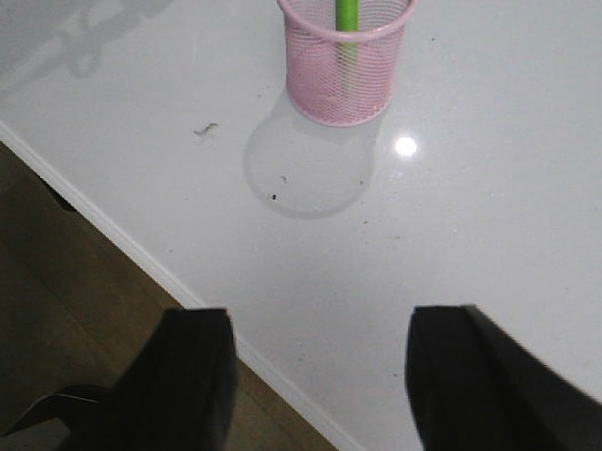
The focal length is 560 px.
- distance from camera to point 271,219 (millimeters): 381
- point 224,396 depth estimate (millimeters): 104
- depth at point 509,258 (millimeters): 368
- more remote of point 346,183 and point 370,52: point 346,183
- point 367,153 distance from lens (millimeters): 401
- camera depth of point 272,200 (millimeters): 387
